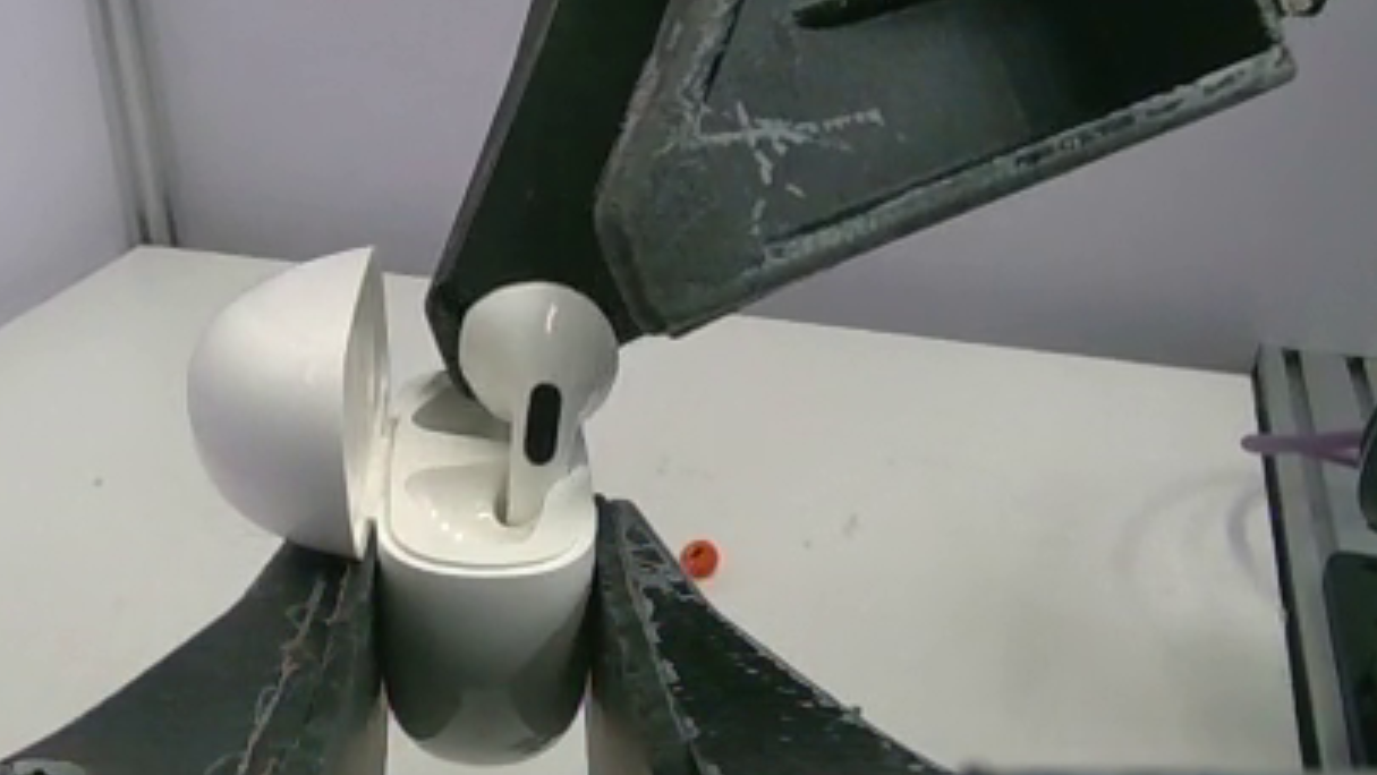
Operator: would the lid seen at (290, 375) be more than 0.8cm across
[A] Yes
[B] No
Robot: A
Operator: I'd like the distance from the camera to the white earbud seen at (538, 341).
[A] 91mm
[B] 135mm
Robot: B
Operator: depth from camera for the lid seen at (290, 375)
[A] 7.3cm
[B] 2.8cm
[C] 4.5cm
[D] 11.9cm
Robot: D
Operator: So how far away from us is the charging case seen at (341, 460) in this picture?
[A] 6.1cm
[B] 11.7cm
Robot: B
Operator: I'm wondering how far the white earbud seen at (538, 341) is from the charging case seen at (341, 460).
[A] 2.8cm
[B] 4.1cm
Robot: A
